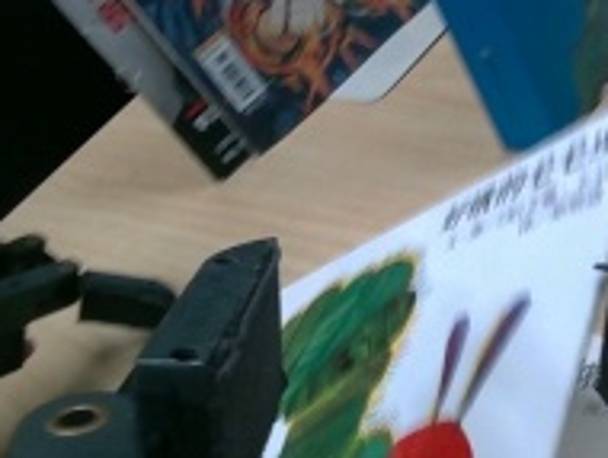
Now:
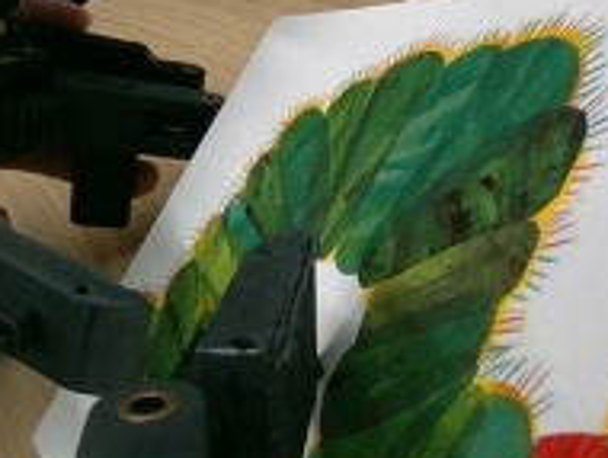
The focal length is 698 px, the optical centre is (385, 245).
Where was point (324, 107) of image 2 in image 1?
hidden
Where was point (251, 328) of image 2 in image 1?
on the gripper
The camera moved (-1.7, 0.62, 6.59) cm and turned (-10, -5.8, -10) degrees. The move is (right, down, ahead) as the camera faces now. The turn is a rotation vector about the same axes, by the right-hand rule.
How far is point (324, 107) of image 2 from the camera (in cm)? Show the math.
In image 1: hidden, so can't triangulate
Estimated depth ≈ 14.5 cm
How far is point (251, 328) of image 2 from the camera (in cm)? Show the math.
In image 1: it moves with the camera, so can't triangulate
Estimated depth ≈ 7.5 cm
